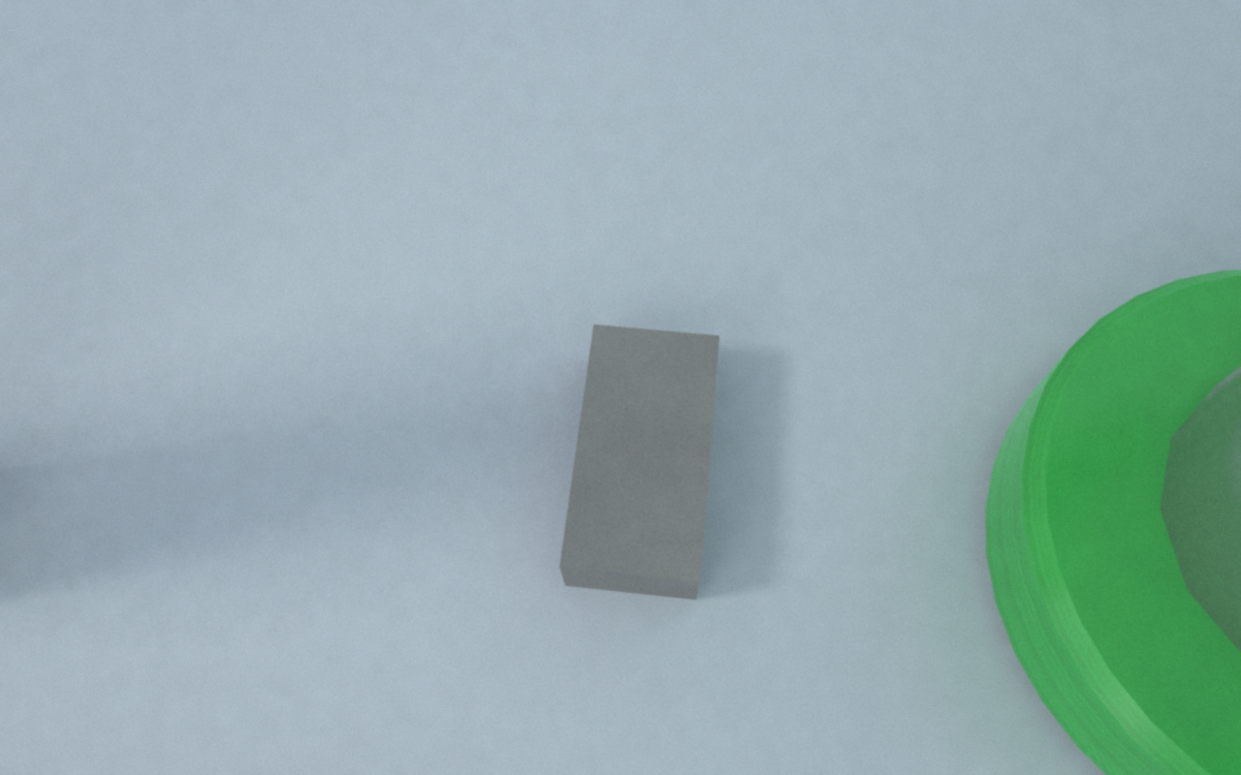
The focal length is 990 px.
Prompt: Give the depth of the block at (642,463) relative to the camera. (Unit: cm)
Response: 25 cm.

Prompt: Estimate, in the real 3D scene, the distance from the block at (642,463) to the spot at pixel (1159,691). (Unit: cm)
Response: 12 cm.

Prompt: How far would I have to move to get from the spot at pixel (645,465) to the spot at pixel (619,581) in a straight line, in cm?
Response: 3 cm.

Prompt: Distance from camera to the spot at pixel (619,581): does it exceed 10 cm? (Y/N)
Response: Y.

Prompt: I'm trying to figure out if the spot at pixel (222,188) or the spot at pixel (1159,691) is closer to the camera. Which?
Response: The spot at pixel (1159,691).

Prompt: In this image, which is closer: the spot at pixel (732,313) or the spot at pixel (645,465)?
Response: The spot at pixel (645,465).

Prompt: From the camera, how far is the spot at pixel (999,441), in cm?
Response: 27 cm.

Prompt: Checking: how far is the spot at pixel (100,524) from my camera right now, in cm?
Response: 26 cm.

